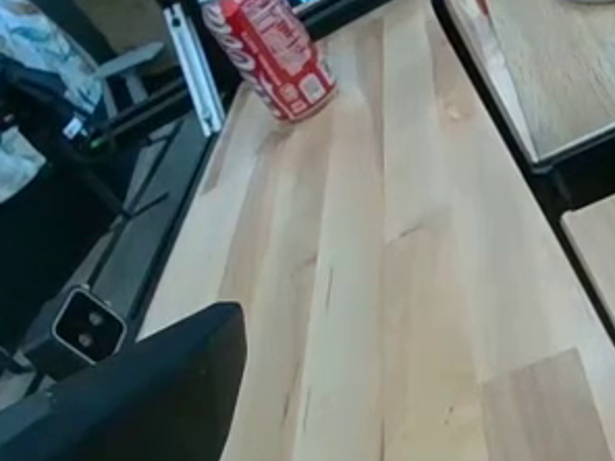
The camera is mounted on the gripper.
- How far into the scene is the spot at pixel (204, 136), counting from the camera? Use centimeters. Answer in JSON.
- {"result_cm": 75.8}
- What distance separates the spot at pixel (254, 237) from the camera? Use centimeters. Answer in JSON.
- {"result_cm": 50.1}
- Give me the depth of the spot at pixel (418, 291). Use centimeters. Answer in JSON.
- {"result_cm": 34.6}
